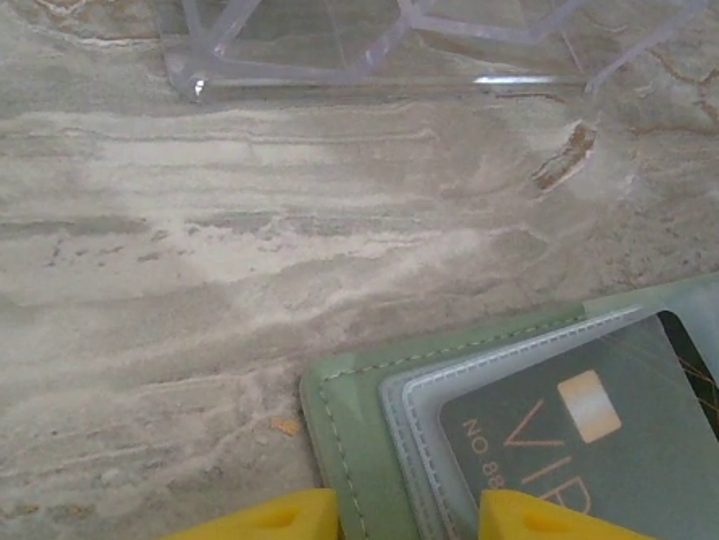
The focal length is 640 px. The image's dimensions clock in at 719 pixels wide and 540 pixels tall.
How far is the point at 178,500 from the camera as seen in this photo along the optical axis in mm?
92

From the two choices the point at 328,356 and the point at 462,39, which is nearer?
the point at 328,356

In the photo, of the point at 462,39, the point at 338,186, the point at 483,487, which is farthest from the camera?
the point at 462,39

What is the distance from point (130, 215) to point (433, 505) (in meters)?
0.067

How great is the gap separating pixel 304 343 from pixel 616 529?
5.5 cm

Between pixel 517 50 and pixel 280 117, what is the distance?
6.2 cm

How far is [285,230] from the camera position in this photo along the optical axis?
0.369 feet

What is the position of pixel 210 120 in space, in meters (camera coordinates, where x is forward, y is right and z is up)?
(0.116, -0.026, 0.027)

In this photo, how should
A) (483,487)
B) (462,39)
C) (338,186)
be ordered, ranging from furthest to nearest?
(462,39) > (338,186) > (483,487)

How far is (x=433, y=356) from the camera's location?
0.109 metres

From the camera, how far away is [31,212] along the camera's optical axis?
3.97 inches

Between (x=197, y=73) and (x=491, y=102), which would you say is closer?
(x=197, y=73)

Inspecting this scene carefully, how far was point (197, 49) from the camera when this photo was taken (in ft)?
0.392

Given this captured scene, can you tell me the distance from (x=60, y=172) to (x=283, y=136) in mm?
38

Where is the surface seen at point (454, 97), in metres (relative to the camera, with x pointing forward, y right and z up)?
(0.135, 0.020, 0.037)

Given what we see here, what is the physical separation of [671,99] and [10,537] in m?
0.165

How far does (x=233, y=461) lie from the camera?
0.096m

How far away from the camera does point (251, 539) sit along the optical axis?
0.074 meters

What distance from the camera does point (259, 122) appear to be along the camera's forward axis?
11.9 centimetres

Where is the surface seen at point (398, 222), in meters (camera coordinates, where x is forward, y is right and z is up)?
(0.120, 0.007, 0.009)

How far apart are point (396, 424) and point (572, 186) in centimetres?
6.9

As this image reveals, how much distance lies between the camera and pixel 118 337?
98mm

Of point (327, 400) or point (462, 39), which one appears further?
point (462, 39)
